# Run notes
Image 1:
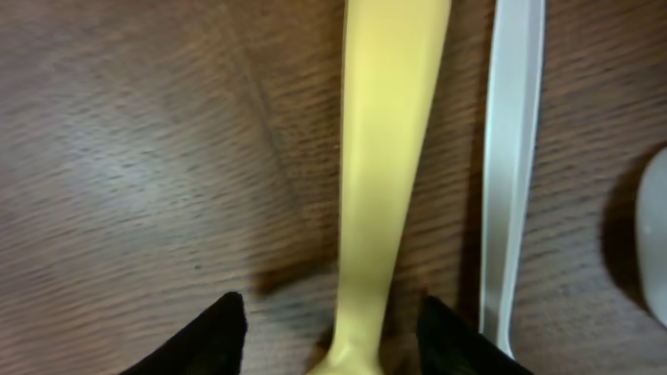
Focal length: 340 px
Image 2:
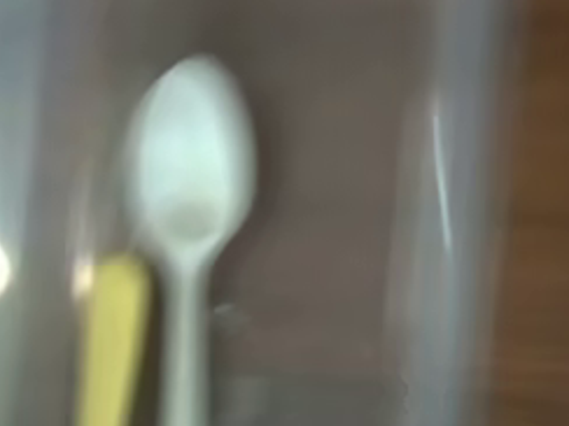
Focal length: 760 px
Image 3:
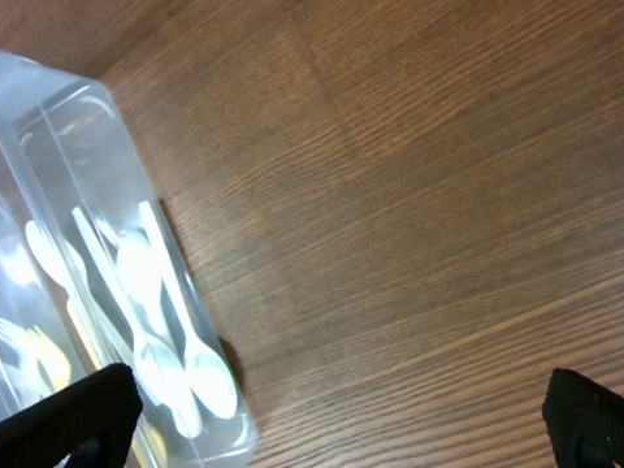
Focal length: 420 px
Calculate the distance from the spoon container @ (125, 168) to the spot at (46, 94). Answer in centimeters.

approximately 8.3 centimeters

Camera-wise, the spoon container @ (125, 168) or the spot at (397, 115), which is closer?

the spot at (397, 115)

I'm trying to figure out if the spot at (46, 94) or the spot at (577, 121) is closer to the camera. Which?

the spot at (577, 121)

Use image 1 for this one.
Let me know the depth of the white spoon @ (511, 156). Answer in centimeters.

approximately 8.6 centimeters

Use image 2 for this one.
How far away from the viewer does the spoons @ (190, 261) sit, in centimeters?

approximately 25.1 centimeters

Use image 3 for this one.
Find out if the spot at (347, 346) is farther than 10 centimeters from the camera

yes

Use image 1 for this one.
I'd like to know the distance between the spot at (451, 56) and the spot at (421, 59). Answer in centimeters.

approximately 1.2 centimeters

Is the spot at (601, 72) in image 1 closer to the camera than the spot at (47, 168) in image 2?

yes

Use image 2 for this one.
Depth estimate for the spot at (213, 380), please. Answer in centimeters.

approximately 24.9 centimeters

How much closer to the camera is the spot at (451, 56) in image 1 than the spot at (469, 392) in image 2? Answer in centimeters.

15.6 centimeters

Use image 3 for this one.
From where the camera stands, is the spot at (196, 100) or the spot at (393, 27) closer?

the spot at (393, 27)

